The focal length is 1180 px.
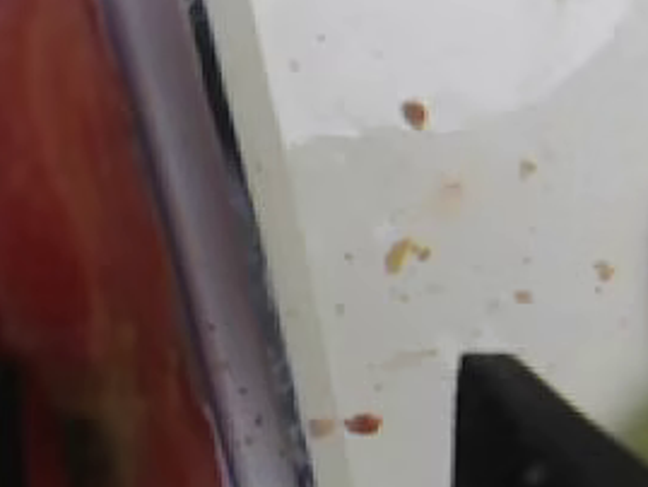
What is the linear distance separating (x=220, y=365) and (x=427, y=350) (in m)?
0.03

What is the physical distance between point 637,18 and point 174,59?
0.223ft

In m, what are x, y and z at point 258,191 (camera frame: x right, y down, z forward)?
(-0.010, -0.008, 0.173)

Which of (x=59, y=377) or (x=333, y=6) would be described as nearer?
(x=59, y=377)

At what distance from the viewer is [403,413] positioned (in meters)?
0.20

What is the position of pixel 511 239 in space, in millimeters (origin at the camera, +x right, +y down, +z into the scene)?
(29, -1, 187)

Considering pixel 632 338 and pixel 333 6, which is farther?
pixel 632 338

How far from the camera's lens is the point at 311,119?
171 millimetres

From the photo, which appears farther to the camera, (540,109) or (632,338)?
(632,338)

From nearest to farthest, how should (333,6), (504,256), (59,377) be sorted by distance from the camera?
(59,377)
(333,6)
(504,256)

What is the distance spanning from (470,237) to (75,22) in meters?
0.09

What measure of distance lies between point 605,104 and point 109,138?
8.9 cm

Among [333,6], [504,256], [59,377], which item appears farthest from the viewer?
[504,256]

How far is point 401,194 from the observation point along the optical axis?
0.18 m

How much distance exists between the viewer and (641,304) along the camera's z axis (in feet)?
0.65

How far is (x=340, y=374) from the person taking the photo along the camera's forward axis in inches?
7.56

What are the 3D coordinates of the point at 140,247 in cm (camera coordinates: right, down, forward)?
(-1.9, 0.0, 12.2)

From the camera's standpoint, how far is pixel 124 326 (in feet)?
0.38

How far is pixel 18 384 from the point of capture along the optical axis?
0.12 metres

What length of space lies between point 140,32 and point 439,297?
65 millimetres

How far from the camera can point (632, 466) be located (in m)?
0.10

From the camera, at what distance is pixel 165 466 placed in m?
0.12

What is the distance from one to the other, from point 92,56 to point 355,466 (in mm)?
105
